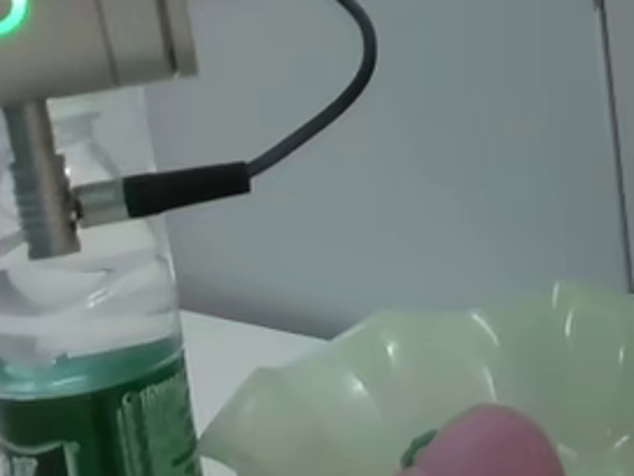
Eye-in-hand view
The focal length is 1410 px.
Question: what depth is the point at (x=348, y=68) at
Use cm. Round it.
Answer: 70

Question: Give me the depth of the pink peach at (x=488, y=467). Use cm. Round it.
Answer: 42

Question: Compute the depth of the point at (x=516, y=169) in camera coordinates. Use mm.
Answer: 611

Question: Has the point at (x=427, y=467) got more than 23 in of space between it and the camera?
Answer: no

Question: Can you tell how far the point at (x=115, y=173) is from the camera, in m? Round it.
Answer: 0.44

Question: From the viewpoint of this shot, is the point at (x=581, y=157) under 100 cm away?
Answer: yes

